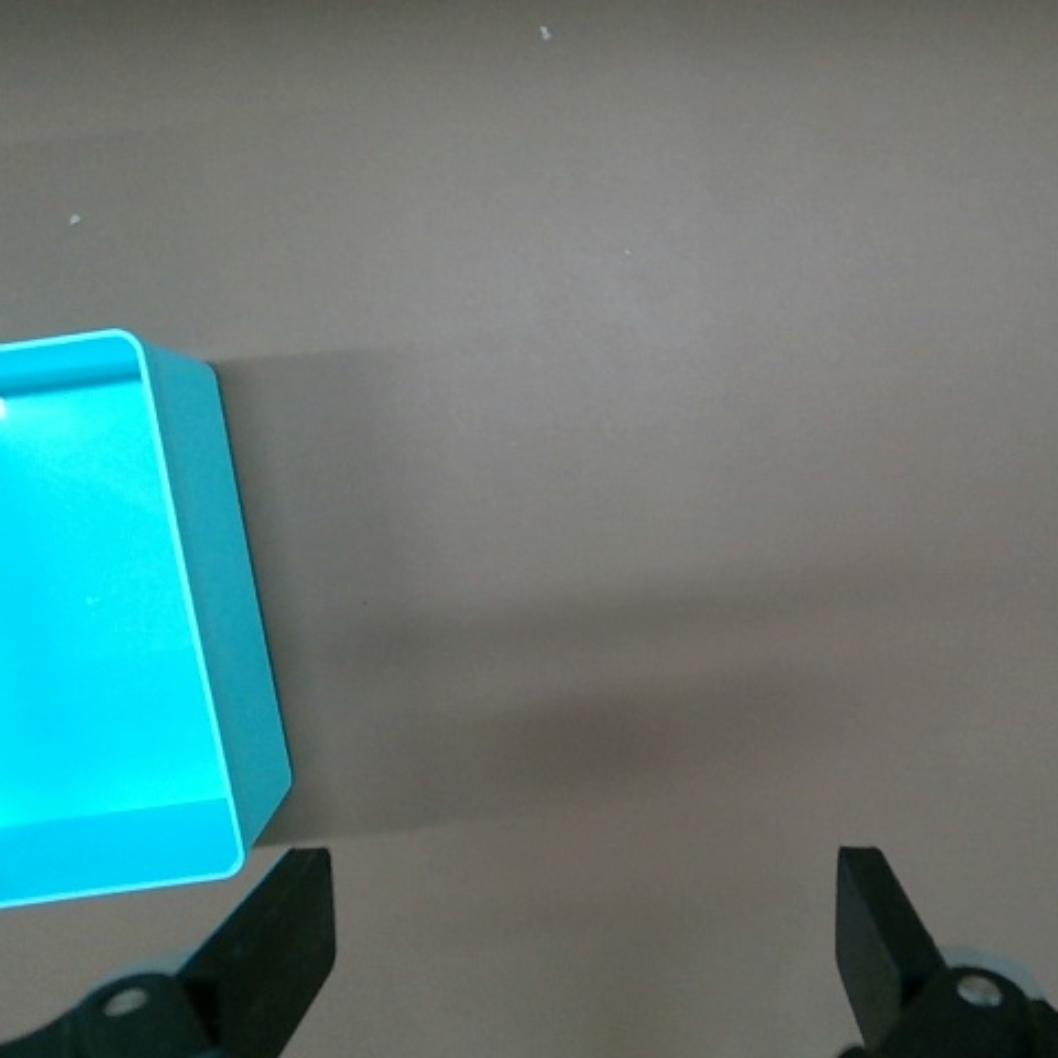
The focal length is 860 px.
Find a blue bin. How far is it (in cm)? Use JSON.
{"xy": [109, 750], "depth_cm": 58.0}
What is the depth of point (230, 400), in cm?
54.8
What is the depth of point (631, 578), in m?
0.571
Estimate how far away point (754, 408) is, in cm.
55.5
